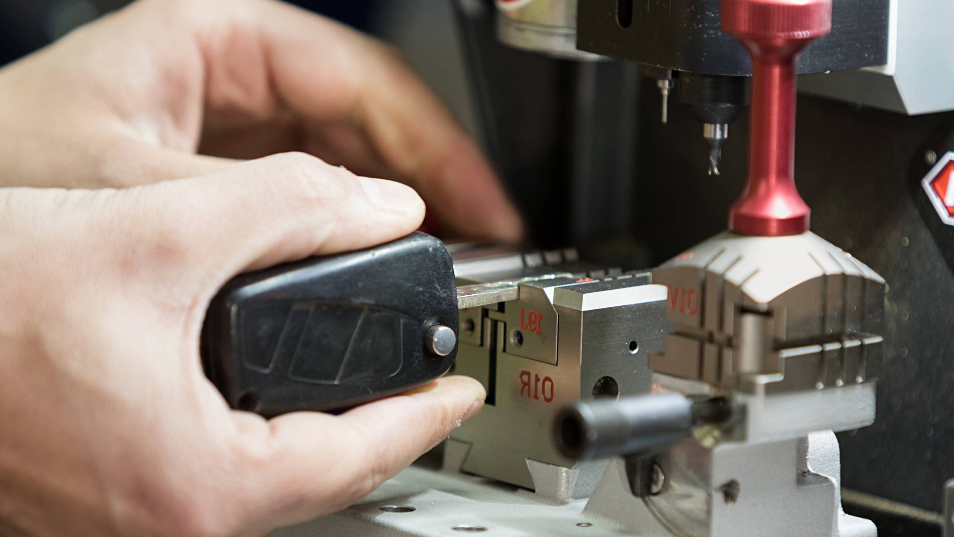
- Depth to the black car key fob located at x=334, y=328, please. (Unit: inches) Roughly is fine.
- 14 inches.
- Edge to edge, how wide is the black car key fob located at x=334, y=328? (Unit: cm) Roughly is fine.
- 4 centimetres.
